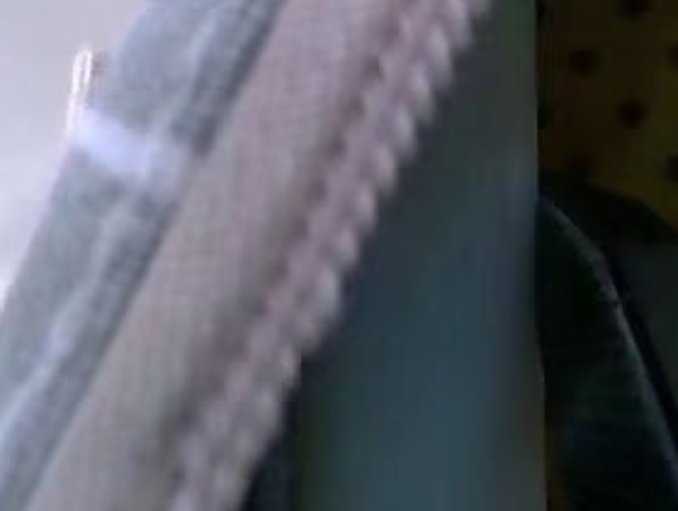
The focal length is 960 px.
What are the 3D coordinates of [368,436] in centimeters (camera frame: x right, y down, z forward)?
(0.3, 1.5, 8.3)

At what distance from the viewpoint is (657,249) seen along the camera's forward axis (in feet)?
0.25

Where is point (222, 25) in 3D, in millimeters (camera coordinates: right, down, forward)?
(-7, -14, 58)

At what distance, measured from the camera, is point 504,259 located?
0.277 feet

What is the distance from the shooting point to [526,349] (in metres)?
0.09

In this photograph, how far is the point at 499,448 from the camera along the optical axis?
8.7 centimetres

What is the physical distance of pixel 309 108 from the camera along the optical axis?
5.4 cm

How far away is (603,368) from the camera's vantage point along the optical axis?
0.232ft

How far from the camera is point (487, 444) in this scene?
0.09 meters

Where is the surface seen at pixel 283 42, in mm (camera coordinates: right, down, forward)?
(-3, -13, 56)

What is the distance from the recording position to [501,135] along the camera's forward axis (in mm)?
83

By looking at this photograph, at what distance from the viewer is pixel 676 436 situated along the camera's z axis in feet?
0.20
